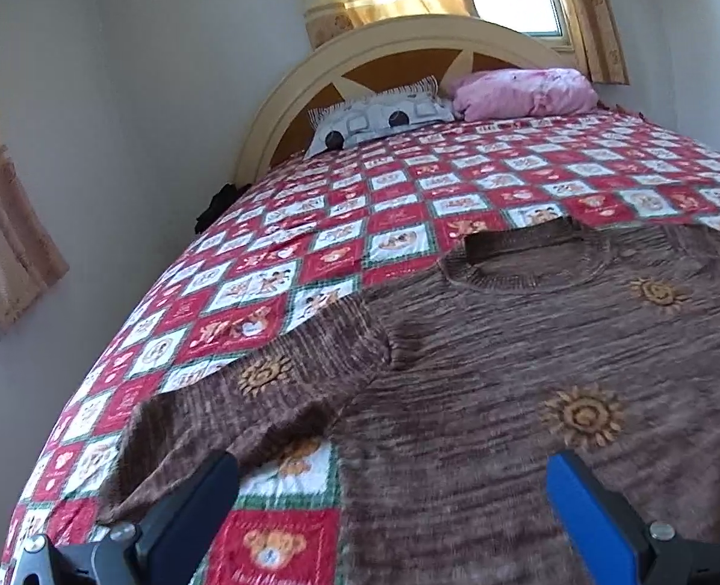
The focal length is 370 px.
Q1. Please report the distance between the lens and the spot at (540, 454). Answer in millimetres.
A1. It's roughly 179 mm from the lens.

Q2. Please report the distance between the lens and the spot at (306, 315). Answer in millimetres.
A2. It's roughly 405 mm from the lens.

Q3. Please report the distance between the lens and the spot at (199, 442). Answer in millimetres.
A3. It's roughly 269 mm from the lens.

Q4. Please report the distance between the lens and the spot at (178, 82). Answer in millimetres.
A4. It's roughly 1543 mm from the lens.

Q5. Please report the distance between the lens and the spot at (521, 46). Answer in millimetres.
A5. It's roughly 1326 mm from the lens.

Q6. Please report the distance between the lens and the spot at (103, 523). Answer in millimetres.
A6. It's roughly 201 mm from the lens.

